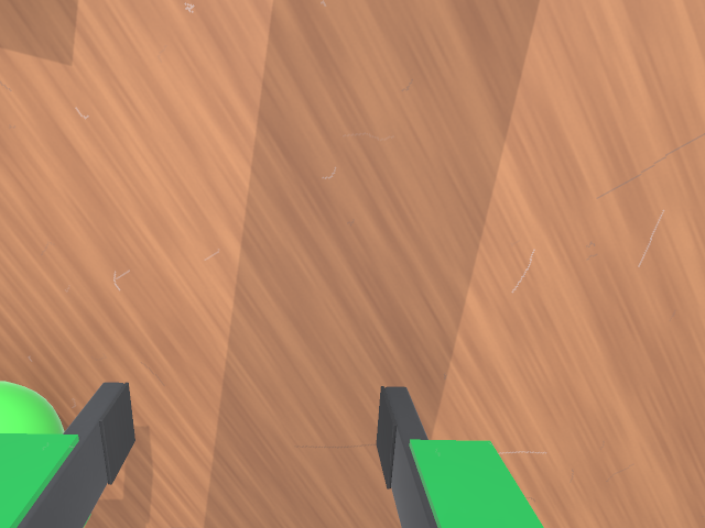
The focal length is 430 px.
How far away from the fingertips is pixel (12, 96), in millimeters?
Approximately 98 mm.
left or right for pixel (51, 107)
My answer: left.
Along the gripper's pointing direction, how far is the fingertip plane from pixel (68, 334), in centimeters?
Around 2.0 cm forward.
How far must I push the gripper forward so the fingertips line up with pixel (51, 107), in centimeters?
2.2 cm along the approach axis.
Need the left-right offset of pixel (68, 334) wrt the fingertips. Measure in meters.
0.055 m to the left, roughly.
